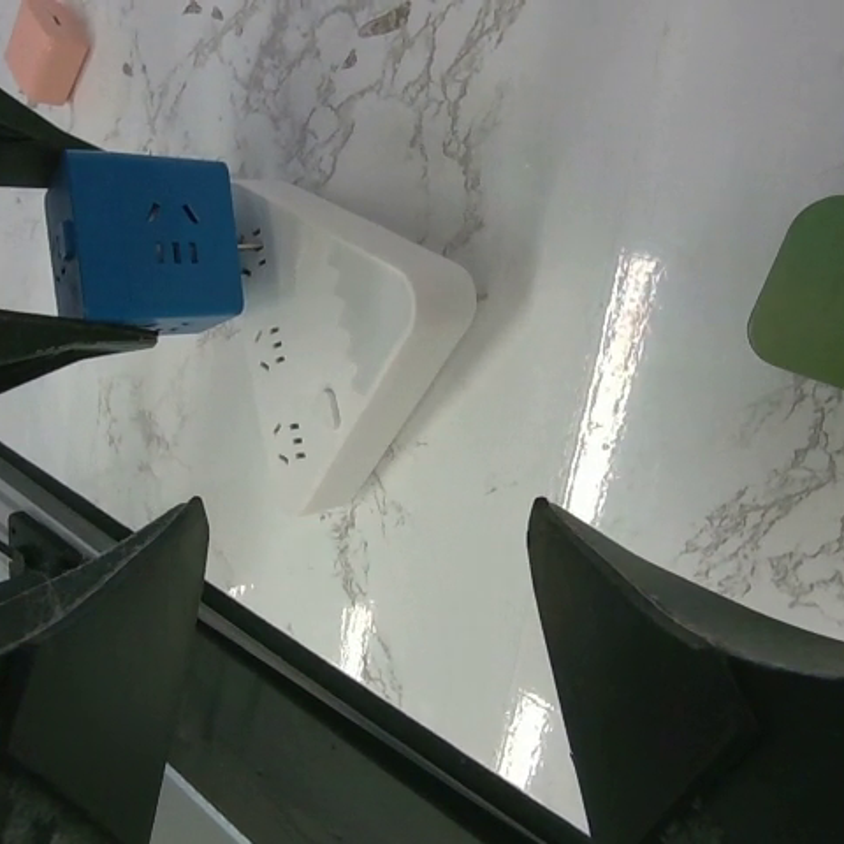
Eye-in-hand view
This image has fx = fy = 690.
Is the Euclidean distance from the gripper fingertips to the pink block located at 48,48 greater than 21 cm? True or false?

True.

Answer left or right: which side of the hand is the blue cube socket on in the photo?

left

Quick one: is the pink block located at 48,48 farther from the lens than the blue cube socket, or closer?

farther

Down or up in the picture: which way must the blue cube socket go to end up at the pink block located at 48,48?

up

